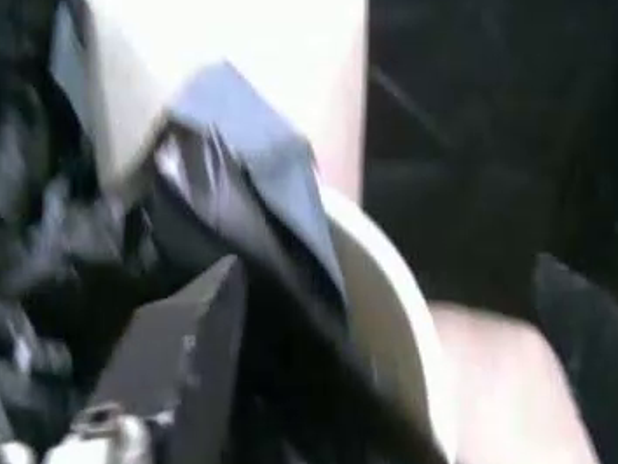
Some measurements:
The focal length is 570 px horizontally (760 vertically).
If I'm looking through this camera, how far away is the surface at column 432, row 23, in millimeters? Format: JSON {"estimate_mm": 424}
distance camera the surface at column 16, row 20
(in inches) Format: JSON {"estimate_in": 26.9}
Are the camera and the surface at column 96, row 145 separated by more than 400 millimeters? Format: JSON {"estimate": true}
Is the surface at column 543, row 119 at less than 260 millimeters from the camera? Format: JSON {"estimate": false}
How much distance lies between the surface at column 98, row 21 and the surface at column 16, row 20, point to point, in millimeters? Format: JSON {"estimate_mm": 92}
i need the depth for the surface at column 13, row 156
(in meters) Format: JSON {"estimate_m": 0.654}
